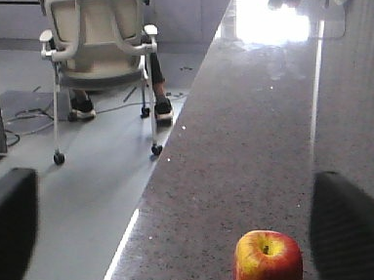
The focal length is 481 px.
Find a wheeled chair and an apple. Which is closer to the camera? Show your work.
Wheeled chair: at (99, 52), depth ≈ 231.5 cm
Apple: at (266, 269), depth ≈ 45.9 cm
Compare the depths: 45.9 < 231.5
Closer to the camera: apple
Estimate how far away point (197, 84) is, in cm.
110.2
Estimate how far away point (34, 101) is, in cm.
336.0
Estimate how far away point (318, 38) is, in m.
1.436
